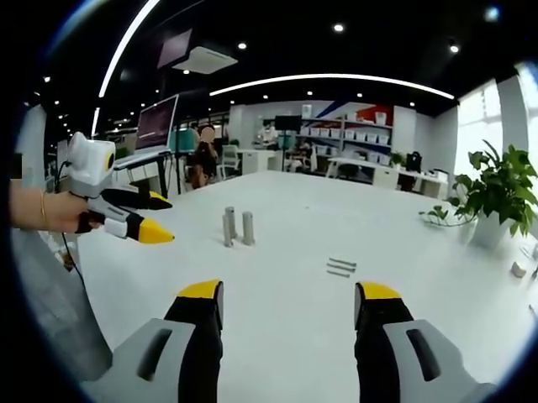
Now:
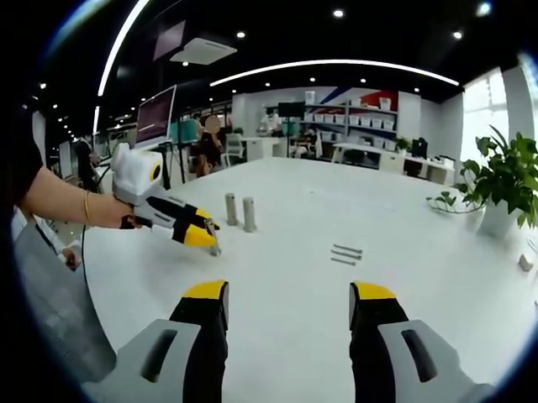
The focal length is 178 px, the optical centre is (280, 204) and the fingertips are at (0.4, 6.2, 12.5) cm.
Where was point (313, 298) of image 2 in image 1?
[310, 307]
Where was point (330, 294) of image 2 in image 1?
[326, 304]
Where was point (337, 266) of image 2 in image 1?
[332, 278]
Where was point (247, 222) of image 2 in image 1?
[246, 236]
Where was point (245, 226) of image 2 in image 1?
[244, 239]
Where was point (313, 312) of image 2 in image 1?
[311, 320]
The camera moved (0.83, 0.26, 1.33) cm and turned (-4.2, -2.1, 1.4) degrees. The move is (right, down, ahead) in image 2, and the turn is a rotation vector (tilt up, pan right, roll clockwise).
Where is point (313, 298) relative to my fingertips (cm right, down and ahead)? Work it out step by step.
Same point in image 1: (310, 307)
Lens distortion: too large to triangulate
Depth: about 19.8 cm
Right of the camera: about 4.1 cm
Down from the camera: about 11.7 cm
From the fingertips = (right, down, depth) - fingertips = (4.1, 11.7, 19.8) - (0.4, 6.2, 12.5) = (3.7, 5.5, 7.3) cm
Would closing now pinch that exact spot? no
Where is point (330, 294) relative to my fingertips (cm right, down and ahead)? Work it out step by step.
Same point in image 1: (326, 304)
Lens distortion: too large to triangulate
Depth: about 20.3 cm
Right of the camera: about 6.5 cm
Down from the camera: about 11.6 cm
From the fingertips = (right, down, depth) - fingertips = (6.5, 11.6, 20.3) - (0.4, 6.2, 12.5) = (6.1, 5.4, 7.8) cm
Would closing now pinch that exact spot? no
